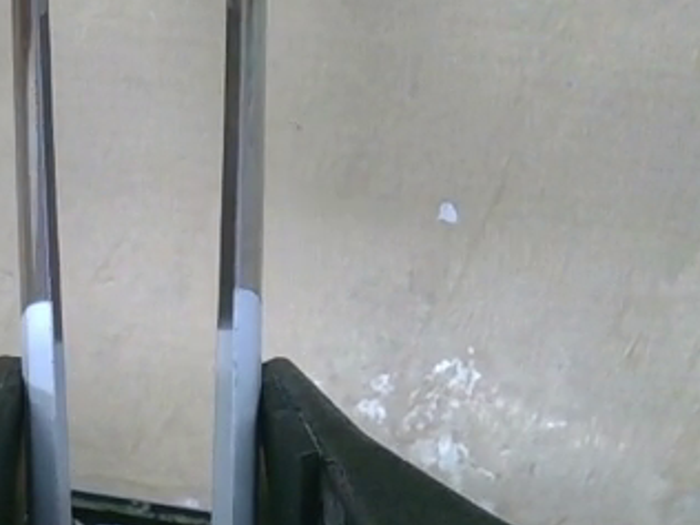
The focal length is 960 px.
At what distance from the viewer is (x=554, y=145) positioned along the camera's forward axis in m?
0.27

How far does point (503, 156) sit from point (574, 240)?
0.03 metres

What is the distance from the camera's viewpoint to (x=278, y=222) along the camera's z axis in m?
0.27

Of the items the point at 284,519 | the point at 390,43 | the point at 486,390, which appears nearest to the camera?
the point at 284,519

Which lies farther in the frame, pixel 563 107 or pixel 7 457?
pixel 563 107

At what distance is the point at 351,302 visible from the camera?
272mm

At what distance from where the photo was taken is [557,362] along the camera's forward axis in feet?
0.92

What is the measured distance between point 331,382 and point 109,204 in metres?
0.08

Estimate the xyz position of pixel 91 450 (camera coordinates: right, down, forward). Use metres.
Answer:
(-0.076, 0.056, 0.275)

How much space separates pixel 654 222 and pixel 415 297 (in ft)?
0.21

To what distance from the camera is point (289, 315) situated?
10.69 inches

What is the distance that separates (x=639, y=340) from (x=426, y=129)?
0.269 feet

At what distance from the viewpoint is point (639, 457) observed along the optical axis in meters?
0.29

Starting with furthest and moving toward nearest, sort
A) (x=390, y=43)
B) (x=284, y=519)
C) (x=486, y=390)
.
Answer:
(x=486, y=390), (x=390, y=43), (x=284, y=519)

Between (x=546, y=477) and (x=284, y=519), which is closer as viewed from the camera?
(x=284, y=519)

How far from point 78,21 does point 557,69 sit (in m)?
0.13

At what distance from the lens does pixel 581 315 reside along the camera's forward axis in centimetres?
27.8

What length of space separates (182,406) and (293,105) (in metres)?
0.09

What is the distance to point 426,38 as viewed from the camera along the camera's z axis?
26.0 cm

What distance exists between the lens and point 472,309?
275mm

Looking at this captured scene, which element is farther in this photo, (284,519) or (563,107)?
(563,107)

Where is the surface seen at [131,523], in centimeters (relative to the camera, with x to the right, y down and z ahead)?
(-6.5, 7.8, 27.7)

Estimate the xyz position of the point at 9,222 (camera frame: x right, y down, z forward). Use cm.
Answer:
(-9.6, -1.2, 26.0)
